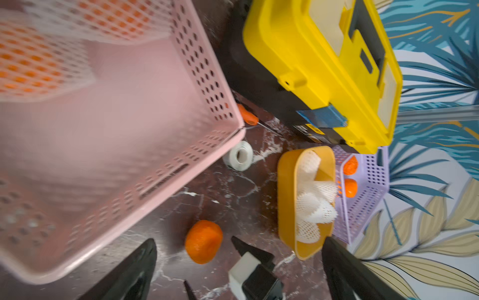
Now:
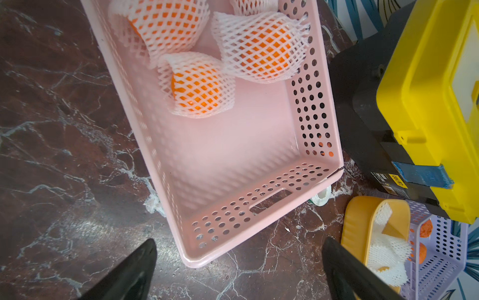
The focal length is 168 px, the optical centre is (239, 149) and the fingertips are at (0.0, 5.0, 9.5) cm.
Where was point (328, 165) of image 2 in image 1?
[231, 127]
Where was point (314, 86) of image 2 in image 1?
[193, 39]
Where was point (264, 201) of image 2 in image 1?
[160, 181]
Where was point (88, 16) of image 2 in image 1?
out of view
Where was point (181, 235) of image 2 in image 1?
[28, 252]
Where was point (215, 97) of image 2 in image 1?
[41, 68]
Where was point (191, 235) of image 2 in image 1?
[61, 243]
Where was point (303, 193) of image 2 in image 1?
[199, 161]
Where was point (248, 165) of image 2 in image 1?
[147, 147]
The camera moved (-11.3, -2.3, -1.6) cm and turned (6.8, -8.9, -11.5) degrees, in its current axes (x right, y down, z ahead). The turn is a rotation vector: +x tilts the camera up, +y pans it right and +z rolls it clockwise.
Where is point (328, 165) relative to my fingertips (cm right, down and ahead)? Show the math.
Same point in image 1: (231, 127)
Lens distortion: small
Without the rotation = (231, 127) rotated by (-6.8, 8.9, 11.5) degrees = (260, 148)
Disparity in x = 260 - 328 = -68 px
Pixels from centre = 260 - 239 = 21 px
Depth = (focal length * move right - pixels from centre * move ahead) / disparity = (168 * (-11.3) - 21 * (-1.6)) / (-68) = (-1898.4 - (-33.6)) / (-68) = -1864.8 / (-68) = 27.4 cm
Right of the camera ~ 14.6 cm
Down from the camera ~ 2.4 cm
Offset = (right, down, depth) - fingertips = (14.6, 2.4, 27.4) - (0.0, 5.0, 9.5) = (14.6, -2.6, 17.9) cm
If I closed now, would that point be between the fingertips? no
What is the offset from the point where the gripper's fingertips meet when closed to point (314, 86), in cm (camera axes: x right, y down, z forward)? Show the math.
Same point in image 1: (193, 39)
Lens distortion: small
Without the rotation = (193, 39) rotated by (-6.8, 8.9, 11.5) degrees = (241, 63)
Disparity in x = 241 - 314 = -73 px
Pixels from centre = 241 - 239 = 2 px
Depth = (focal length * move right - pixels from centre * move ahead) / disparity = (168 * (-11.3) - 2 * (-1.6)) / (-73) = (-1898.4 - (-3.2)) / (-73) = -1895.2 / (-73) = 26.0 cm
Right of the camera ~ 11.8 cm
Down from the camera ~ -9.2 cm
Offset = (right, down, depth) - fingertips = (11.8, -9.2, 26.0) - (0.0, 5.0, 9.5) = (11.8, -14.2, 16.5) cm
If I closed now, would that point be between the fingertips? no
